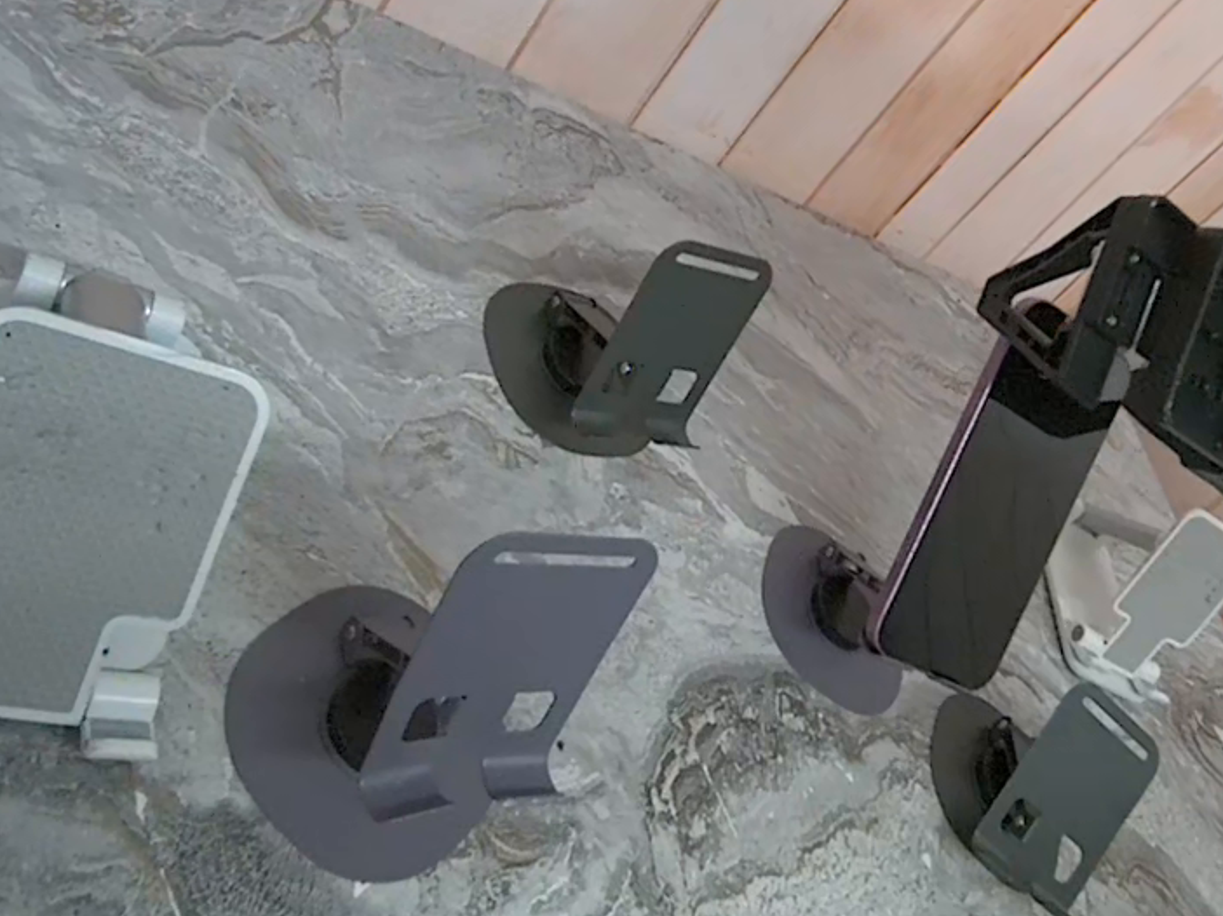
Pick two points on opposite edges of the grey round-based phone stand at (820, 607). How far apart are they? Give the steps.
Actual size ≈ 8.3 cm
Opposite edges: (794, 526), (856, 713)
Apparent size = √((856 - 794)² + (713 - 526)²) = 197 px
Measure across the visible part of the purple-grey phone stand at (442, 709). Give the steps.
Actual size ≈ 10.7 cm
Opposite edges: (239, 776), (603, 657)
Apparent size = √((603 - 239)² + (776 - 657)²) = 383 px
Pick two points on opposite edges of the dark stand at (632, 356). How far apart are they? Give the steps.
Actual size ≈ 10.1 cm
Opposite edges: (501, 389), (743, 330)
Apparent size = √((743 - 501)² + (389 - 330)²) = 249 px
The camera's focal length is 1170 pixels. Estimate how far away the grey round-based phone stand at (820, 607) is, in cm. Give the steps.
Depth = focal length × actual size / apparent size = 1170 × 8.3 / 197 = 49.3 cm
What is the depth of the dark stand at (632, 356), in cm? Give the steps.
Depth = focal length × actual size / apparent size = 1170 × 10.1 / 249 = 47.5 cm
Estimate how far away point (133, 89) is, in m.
0.43
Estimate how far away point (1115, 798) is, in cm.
50.4
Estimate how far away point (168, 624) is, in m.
0.30
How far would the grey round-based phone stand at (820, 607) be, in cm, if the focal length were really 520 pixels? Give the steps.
Depth = focal length × actual size / apparent size = 520 × 8.3 / 197 = 21.9 cm
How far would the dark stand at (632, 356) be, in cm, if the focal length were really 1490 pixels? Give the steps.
Depth = focal length × actual size / apparent size = 1490 × 10.1 / 249 = 60.4 cm
